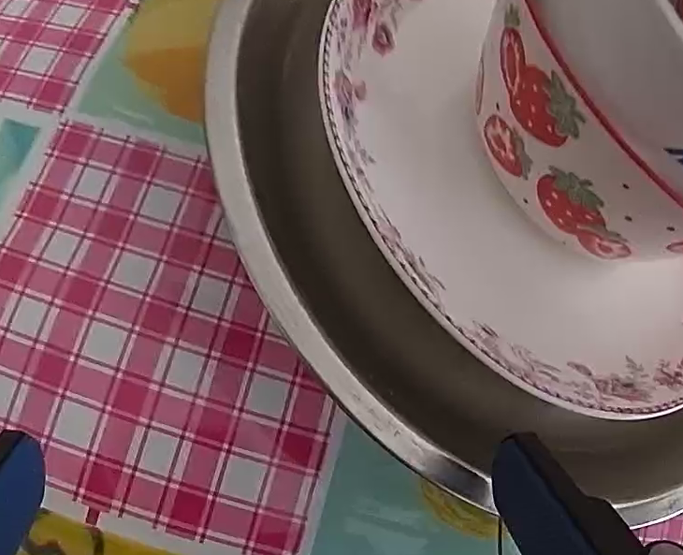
which is nearer, the strawberry bowl at 537,122 or the floral plate at 415,157

The strawberry bowl is nearer the lens.

Please report the distance between the lens and pixel 262,485. (in inches)

Pixel 262,485 sits about 6.4 inches away.

As seen in the photo, which lies farther from the camera: pixel 592,516 or pixel 327,37?

Pixel 327,37 is deeper.

Which has the larger distance to the camera, pixel 100,395 or the metal plate at 294,215?

Pixel 100,395 is the farther one.

